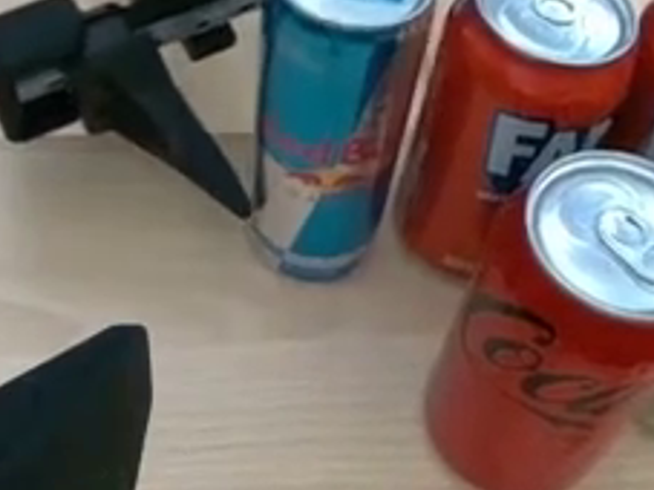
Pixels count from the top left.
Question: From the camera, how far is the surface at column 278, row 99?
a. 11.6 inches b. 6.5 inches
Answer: a. 11.6 inches

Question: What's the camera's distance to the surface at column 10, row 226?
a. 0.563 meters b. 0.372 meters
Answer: b. 0.372 meters

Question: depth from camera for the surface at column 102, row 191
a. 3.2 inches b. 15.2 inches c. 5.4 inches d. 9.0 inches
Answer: b. 15.2 inches

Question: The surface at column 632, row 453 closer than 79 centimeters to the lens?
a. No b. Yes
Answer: b. Yes

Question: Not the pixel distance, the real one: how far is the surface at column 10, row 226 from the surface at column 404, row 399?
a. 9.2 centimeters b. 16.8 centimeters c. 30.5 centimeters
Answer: b. 16.8 centimeters

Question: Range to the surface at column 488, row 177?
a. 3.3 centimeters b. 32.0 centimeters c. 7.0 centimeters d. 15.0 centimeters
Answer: b. 32.0 centimeters

